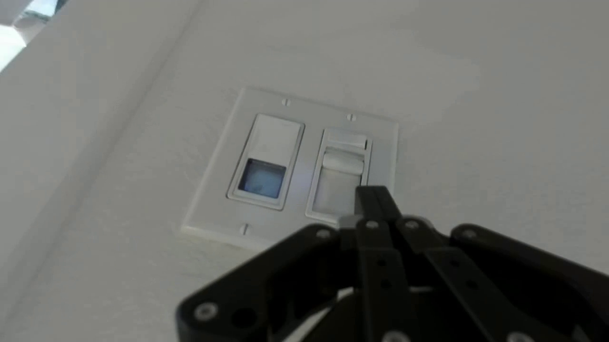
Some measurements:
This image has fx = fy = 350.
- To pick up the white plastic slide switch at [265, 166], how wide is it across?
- Something like 3.3 centimeters.
